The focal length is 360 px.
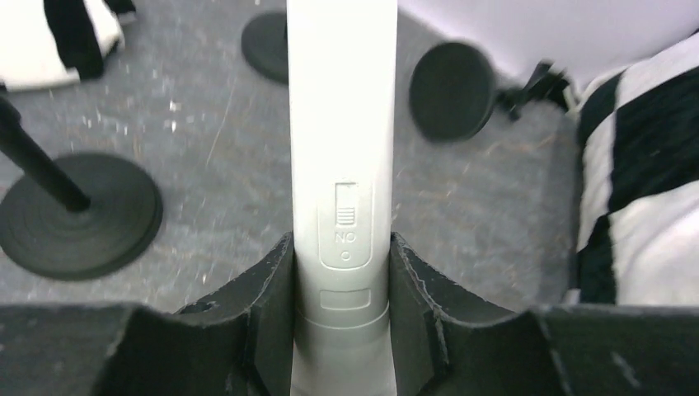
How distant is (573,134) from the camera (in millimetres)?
524

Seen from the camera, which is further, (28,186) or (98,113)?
(98,113)

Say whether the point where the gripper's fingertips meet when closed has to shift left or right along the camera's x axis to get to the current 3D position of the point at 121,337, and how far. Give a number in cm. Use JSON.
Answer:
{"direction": "left", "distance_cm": 1.9}

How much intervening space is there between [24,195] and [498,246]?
1.455 feet

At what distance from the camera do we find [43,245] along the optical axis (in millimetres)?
266

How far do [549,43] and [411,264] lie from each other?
1.819ft

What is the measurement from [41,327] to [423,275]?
8.1 centimetres

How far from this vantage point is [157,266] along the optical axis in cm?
29.5

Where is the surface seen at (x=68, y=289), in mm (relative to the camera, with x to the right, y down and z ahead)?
(-215, 69, 271)

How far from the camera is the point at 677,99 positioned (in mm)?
342

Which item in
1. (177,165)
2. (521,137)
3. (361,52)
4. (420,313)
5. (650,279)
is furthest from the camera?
(521,137)

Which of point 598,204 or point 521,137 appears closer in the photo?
point 598,204

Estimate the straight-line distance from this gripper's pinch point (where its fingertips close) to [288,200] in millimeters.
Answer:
212

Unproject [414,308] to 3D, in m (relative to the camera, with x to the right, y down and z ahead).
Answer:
(0.015, 0.025, 0.083)

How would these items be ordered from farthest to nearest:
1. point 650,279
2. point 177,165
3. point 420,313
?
point 177,165, point 650,279, point 420,313

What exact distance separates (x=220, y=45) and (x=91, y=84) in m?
0.140

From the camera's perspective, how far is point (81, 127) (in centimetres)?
32.8

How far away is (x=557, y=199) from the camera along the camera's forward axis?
457 millimetres

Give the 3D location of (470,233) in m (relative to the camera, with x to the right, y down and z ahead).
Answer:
(0.136, 0.038, 0.396)

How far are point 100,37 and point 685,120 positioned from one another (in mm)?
553

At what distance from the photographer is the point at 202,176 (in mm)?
340

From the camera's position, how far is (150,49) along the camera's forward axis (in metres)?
0.386

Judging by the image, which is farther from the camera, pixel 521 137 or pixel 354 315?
pixel 521 137

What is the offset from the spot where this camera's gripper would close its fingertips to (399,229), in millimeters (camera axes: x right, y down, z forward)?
(55, 15, 223)

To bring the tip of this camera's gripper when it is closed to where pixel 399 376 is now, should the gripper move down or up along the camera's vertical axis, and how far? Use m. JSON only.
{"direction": "down", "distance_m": 0.035}

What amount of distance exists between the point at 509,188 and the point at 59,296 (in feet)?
1.518

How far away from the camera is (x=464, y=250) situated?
38.4 centimetres
